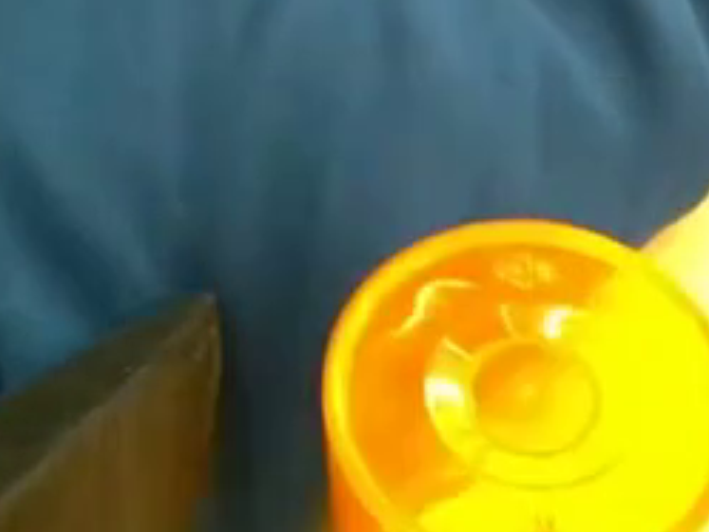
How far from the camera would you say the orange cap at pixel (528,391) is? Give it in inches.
3.7 inches
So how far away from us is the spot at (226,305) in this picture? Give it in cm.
10.6 centimeters
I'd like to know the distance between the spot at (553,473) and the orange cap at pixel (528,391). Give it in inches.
0.3 inches
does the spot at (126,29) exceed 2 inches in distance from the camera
Yes
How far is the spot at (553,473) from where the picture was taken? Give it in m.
0.089 meters
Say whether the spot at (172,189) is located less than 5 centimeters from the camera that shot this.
No
